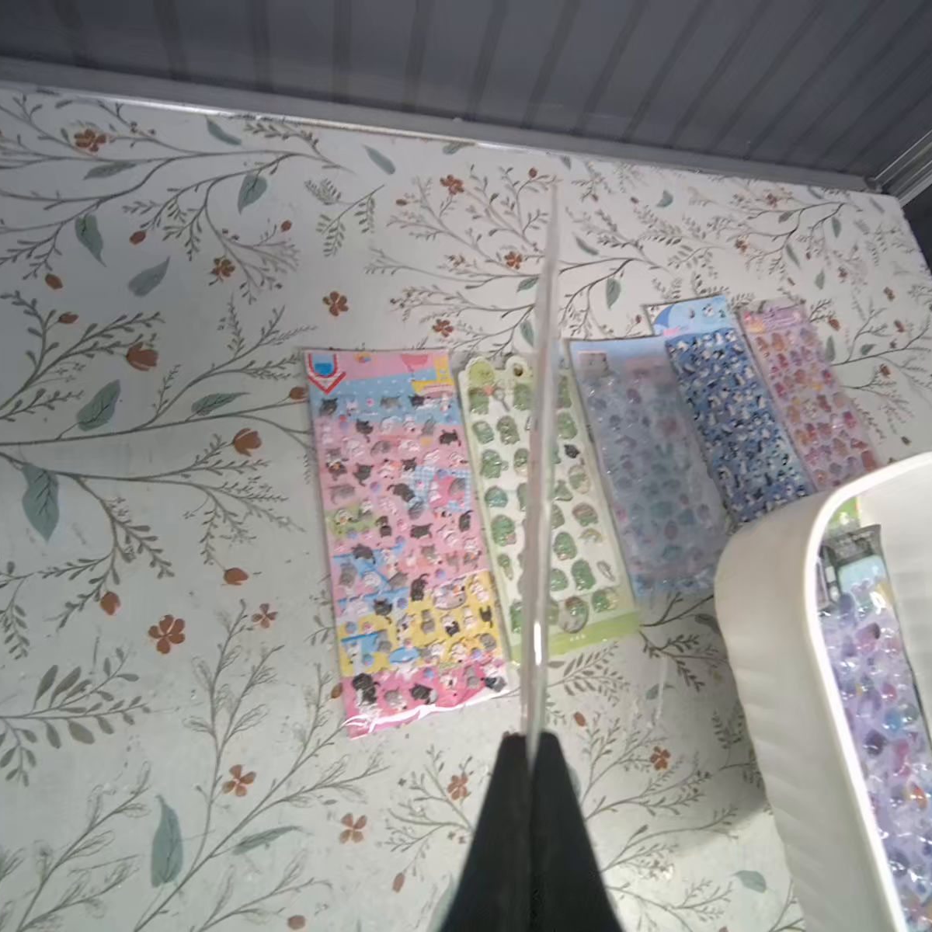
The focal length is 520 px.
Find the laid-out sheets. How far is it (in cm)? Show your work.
Position in the image: (403, 533)
Edges: (384, 351), (430, 713)
Size in pixels = sqrt((430 - 384)^2 + (713 - 351)^2) = 365 px
Actual size ≈ 21.8 cm
Depth = focal length * actual size / size in pixels = 520 * 21.8 / 365 = 31.1 cm
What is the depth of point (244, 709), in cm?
27.2
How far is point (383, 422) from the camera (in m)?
0.343
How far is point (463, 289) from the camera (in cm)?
39.7
